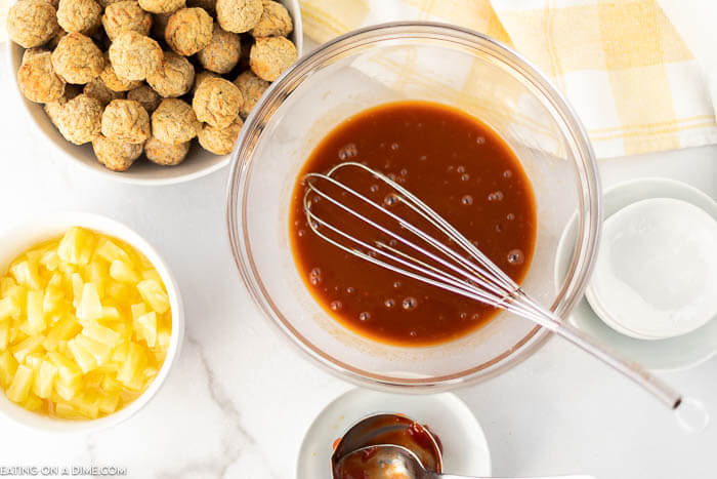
Taking depth into account, what's the distance between the whisk at (441,257) and the baked meatball at (134,55)?
[a] 19.6 cm [b] 27.6 cm [c] 13.9 cm
[a]

The diced pineapple at (34,314) — depth?
[a] 35.4 cm [b] 62.4 cm
[b]

How far away does the whisk sit from the point where this was shot?
[a] 13.8 cm [b] 22.6 cm [c] 36.8 cm [d] 59.9 cm
[d]

At what distance from the camera does the glass mixing bowl at (389,81) appear?
[a] 32.2 cm [b] 63.4 cm
[b]

